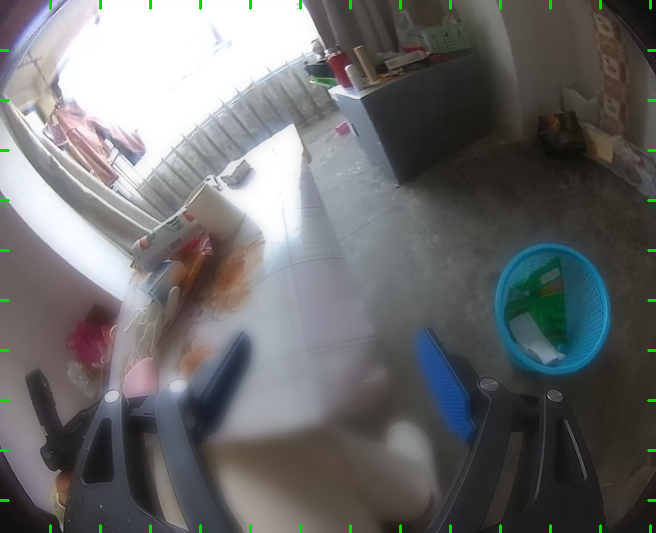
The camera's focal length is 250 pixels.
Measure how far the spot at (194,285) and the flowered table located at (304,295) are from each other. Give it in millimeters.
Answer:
216 mm.
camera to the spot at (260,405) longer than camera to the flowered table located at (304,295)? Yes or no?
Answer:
No.
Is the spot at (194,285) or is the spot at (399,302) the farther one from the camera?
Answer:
The spot at (399,302).
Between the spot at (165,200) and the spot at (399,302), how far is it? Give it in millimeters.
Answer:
2308 mm.
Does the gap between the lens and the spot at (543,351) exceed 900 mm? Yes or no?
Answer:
No.
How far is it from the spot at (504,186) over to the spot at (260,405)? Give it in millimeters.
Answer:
917 mm.
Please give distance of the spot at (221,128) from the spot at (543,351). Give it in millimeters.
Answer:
2296 mm.
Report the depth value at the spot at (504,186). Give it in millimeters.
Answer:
690 mm.
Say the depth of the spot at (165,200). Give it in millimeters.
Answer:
1928 mm.
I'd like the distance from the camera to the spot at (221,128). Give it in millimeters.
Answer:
1662 mm.
